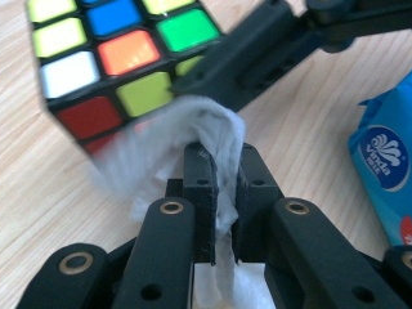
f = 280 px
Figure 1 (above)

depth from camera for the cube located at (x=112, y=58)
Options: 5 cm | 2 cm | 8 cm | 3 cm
8 cm
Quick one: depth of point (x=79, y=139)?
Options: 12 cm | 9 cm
9 cm
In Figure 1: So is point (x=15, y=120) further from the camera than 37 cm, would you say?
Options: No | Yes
No
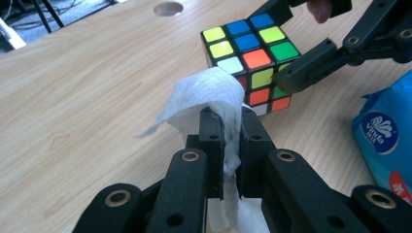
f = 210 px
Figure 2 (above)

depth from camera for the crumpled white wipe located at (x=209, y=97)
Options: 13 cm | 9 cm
9 cm
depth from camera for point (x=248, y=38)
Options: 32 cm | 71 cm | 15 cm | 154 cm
15 cm
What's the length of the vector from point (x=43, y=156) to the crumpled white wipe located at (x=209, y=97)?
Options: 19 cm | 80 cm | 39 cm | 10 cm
19 cm
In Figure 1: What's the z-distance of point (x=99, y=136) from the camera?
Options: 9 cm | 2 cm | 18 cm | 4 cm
9 cm
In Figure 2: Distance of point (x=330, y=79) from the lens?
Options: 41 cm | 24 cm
24 cm
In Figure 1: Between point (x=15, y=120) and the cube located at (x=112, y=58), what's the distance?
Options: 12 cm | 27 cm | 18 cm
18 cm
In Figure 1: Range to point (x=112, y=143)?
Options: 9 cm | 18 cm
9 cm
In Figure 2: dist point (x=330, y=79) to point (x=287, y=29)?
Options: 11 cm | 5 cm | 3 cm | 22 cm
11 cm
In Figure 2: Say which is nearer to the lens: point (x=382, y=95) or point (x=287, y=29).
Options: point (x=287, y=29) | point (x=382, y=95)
point (x=382, y=95)
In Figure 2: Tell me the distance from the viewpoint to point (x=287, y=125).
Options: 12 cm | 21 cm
21 cm
